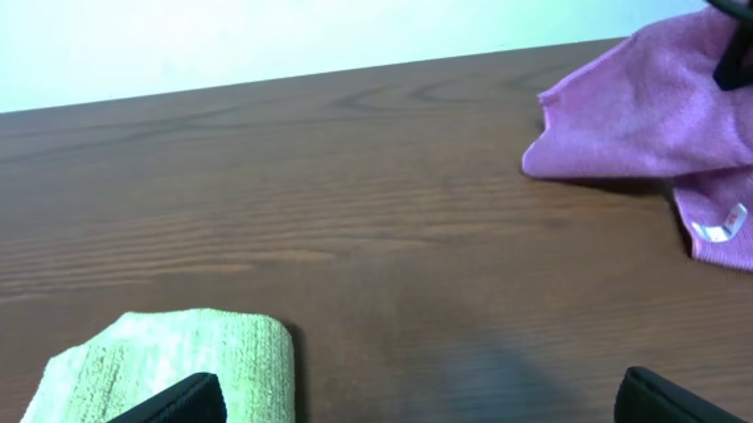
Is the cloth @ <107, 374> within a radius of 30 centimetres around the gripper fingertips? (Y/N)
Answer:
Y.
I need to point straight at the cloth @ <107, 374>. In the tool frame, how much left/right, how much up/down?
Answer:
Left 16.3 centimetres / down 9.4 centimetres.
